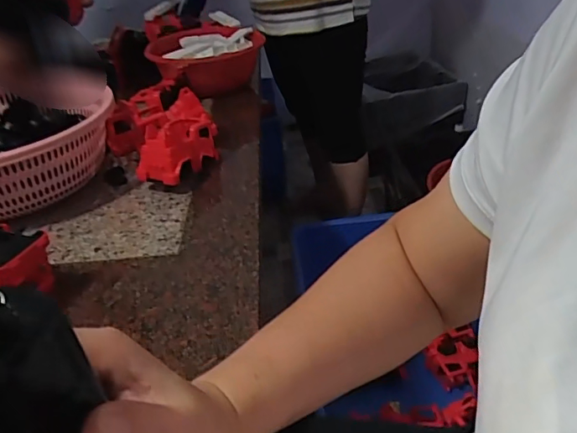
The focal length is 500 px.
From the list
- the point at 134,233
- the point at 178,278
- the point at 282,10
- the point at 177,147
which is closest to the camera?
the point at 178,278

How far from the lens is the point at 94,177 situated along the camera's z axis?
2.900 ft

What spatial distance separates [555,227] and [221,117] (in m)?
1.03

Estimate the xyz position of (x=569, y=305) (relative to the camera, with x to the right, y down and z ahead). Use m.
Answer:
(0.101, 0.032, 0.180)

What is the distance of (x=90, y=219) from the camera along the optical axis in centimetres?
80.4

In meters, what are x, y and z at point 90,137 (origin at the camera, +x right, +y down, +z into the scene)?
(-0.316, -0.126, 0.802)

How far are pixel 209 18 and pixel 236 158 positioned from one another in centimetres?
68.4

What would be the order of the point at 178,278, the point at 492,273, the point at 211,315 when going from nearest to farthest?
the point at 492,273, the point at 211,315, the point at 178,278

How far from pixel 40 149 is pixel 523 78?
671 millimetres

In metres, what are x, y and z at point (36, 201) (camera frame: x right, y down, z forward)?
(-0.395, -0.023, 0.788)

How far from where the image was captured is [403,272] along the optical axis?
0.33 metres

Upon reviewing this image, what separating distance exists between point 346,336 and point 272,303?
1493 mm

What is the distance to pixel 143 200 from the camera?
84.6 centimetres

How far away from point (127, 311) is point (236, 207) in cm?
25.8

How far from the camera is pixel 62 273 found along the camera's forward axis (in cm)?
68.9

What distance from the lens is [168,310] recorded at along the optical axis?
2.002 feet

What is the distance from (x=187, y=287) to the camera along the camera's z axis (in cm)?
64.7

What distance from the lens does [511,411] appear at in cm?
18.7

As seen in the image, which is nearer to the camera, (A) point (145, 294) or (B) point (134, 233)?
(A) point (145, 294)

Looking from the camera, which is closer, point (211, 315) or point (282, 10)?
point (211, 315)

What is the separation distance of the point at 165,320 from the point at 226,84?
838 millimetres

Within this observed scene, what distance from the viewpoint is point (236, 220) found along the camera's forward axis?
0.78 m

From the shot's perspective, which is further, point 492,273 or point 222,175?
point 222,175
